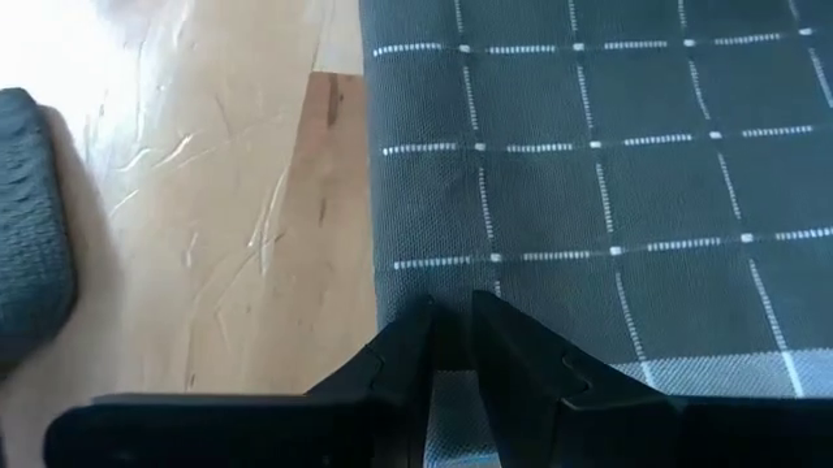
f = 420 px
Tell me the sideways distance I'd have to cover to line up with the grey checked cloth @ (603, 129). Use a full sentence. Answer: The arm's lateral step to align the jaws with the grey checked cloth @ (603, 129) is 4.3 cm to the right.
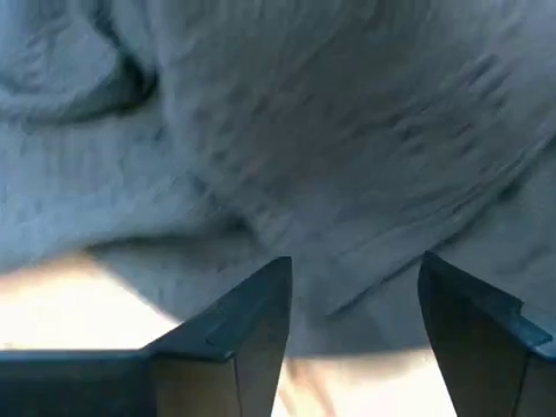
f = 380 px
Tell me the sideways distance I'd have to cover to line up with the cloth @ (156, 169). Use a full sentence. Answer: The arm's lateral step to align the jaws with the cloth @ (156, 169) is 7.2 cm to the left.
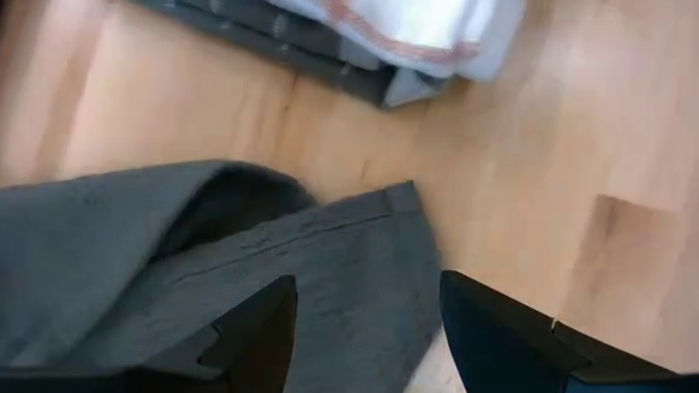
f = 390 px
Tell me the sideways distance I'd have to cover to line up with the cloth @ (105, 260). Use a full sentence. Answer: The arm's lateral step to align the jaws with the cloth @ (105, 260) is 11.1 cm to the left.
